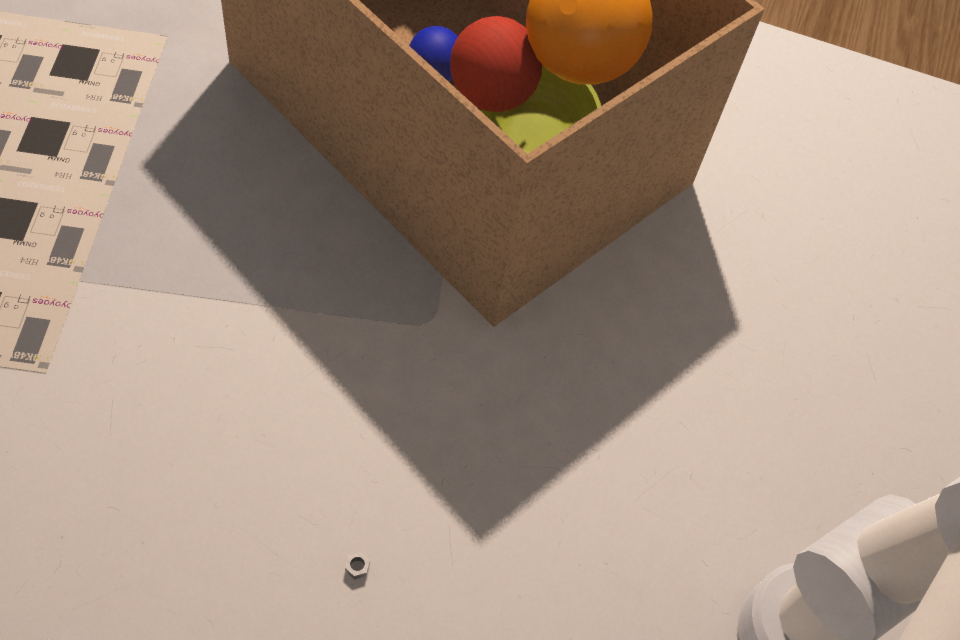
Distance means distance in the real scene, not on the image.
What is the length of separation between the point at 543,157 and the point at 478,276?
13.0 cm

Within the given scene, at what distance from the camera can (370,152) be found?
737mm

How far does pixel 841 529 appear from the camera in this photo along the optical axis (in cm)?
54.3

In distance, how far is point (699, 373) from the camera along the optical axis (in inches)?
28.98

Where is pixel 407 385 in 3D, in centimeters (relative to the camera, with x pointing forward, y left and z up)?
(71.0, 4.6, -4.2)

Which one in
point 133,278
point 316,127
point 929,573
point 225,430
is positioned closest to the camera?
point 929,573

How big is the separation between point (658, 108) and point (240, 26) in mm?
312

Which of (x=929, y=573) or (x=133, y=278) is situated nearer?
(x=929, y=573)

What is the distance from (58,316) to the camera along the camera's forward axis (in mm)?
712

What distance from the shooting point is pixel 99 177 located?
77.2 centimetres

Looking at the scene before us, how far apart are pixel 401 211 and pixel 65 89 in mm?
274

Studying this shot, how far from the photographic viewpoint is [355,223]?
0.773 meters

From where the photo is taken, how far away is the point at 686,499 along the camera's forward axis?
0.687 meters

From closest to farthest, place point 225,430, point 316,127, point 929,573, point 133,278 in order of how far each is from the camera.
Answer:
point 929,573
point 225,430
point 133,278
point 316,127

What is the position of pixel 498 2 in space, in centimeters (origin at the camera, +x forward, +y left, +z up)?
(87.6, -1.5, 25.0)

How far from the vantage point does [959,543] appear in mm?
429

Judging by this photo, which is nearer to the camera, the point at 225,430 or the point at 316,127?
the point at 225,430

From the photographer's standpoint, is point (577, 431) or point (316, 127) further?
point (316, 127)

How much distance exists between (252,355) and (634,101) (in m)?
0.287

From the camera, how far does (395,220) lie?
0.766 metres

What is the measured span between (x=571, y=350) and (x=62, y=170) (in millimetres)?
374

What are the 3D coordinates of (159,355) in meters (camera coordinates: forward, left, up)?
(0.705, 0.203, -0.023)

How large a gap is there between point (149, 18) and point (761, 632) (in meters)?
0.626
